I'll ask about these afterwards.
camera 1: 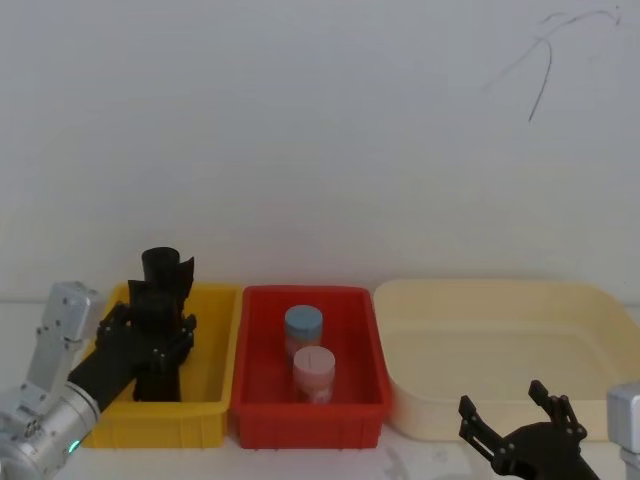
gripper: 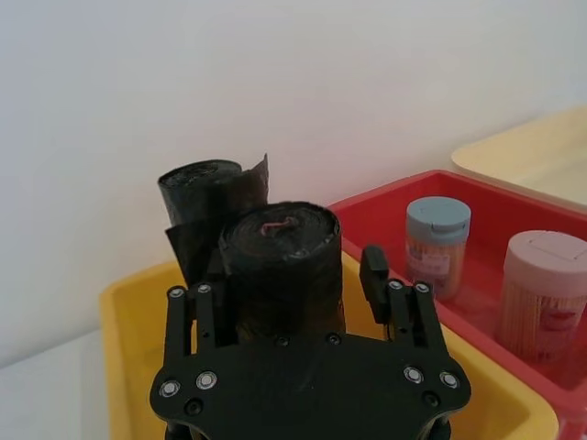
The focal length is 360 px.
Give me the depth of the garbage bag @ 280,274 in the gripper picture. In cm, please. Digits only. 12.9
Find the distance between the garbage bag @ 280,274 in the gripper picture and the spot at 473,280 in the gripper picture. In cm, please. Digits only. 27.1
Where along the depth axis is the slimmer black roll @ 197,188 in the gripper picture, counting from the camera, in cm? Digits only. 18.9
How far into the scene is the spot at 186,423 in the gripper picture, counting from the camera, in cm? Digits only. 9.0
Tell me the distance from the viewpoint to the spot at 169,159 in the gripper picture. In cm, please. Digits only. 33.0
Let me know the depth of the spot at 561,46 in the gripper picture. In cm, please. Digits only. 55.4
